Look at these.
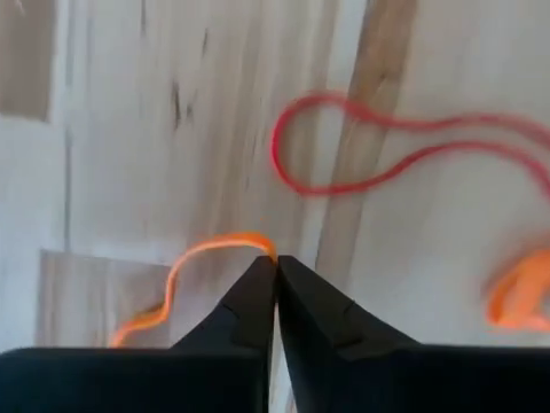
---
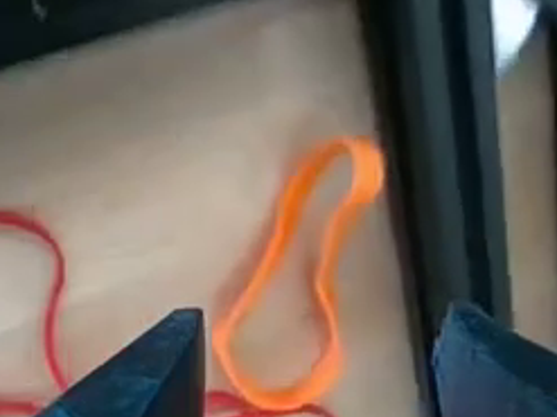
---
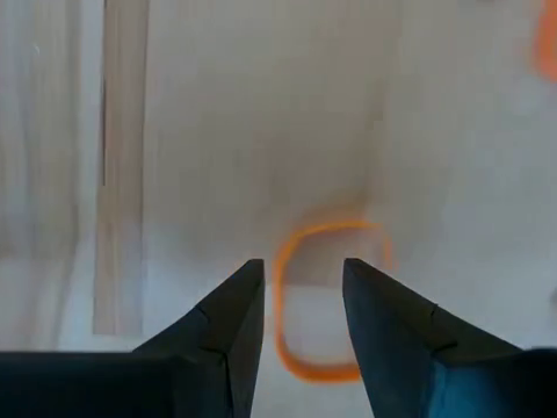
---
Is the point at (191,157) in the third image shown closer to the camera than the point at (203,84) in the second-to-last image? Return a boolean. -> True
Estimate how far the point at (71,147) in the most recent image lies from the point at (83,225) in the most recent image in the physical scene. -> Approx. 2.5cm
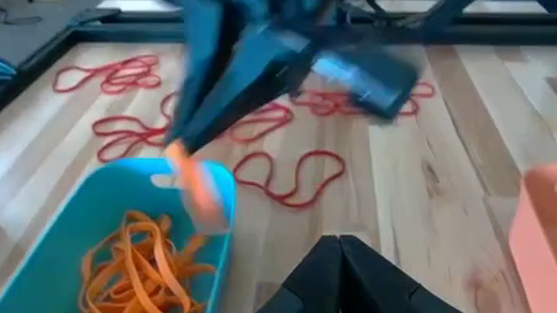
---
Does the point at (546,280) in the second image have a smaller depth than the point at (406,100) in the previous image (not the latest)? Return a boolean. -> False
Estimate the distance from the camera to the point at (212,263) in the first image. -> Approx. 11.8cm
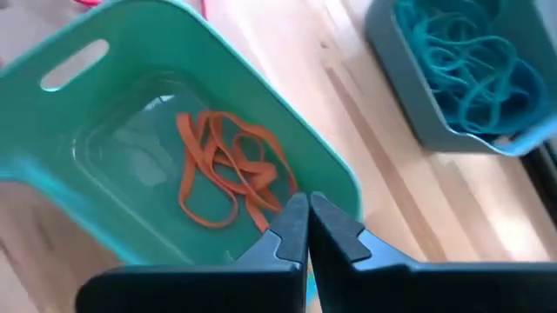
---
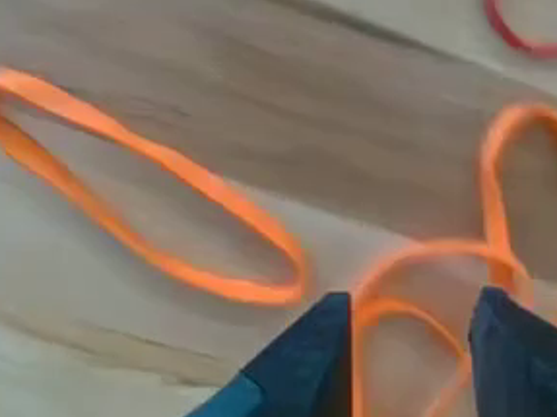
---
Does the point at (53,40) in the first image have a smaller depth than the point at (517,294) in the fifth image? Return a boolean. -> False
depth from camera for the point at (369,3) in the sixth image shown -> Approx. 13.7cm
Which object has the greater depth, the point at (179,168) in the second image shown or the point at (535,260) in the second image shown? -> The point at (535,260) in the second image shown
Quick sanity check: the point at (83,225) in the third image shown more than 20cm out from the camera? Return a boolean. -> False
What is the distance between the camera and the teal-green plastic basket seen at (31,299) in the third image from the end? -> Approx. 22.3cm
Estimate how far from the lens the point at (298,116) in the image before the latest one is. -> Approx. 15.6cm
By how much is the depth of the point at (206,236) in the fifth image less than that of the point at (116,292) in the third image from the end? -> 7.8cm
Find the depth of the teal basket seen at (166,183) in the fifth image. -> Approx. 16.9cm
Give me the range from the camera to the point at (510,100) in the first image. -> Approx. 12.2cm
